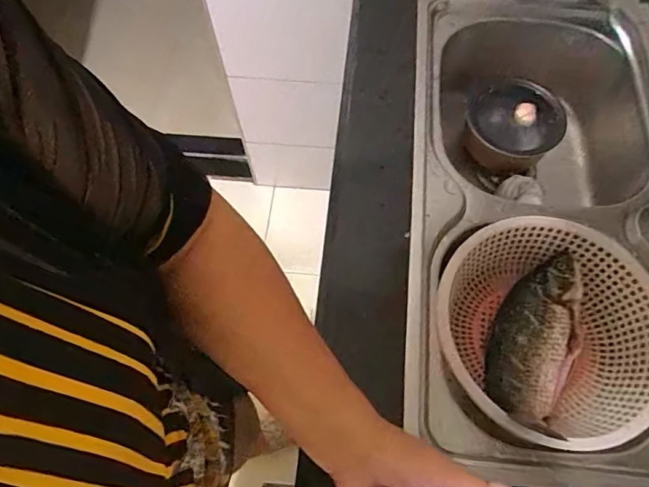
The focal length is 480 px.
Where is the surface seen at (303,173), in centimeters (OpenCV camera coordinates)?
(-6.0, -20.3, 138.8)

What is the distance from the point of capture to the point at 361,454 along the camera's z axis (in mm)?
353

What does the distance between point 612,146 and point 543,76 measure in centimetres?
17.7

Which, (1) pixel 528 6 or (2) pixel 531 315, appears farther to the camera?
(1) pixel 528 6

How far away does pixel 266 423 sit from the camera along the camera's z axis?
3.701 feet

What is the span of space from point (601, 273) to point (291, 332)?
45.3 centimetres

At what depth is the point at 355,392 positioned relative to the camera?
363mm

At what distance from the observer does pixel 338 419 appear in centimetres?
35.6

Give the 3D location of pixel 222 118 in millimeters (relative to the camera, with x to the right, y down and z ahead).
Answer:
(-273, -337, 1287)

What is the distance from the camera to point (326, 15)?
91.0 centimetres

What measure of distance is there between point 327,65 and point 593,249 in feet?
2.182

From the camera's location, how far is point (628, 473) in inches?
18.76

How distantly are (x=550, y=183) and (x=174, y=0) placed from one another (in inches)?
34.43

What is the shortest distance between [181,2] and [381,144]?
0.621 metres

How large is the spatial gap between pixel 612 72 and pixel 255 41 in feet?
2.316

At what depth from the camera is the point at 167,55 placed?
1162 mm

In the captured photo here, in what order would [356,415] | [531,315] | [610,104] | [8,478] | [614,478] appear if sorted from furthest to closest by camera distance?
[610,104], [531,315], [614,478], [356,415], [8,478]

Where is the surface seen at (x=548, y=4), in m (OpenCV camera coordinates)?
(0.352, -0.375, 0.734)

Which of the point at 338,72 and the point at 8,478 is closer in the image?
the point at 8,478

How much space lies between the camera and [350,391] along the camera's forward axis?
36.2 centimetres

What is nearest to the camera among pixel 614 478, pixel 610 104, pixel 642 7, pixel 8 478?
pixel 8 478

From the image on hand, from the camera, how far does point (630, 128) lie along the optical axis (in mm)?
792

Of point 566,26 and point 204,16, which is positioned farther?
point 204,16
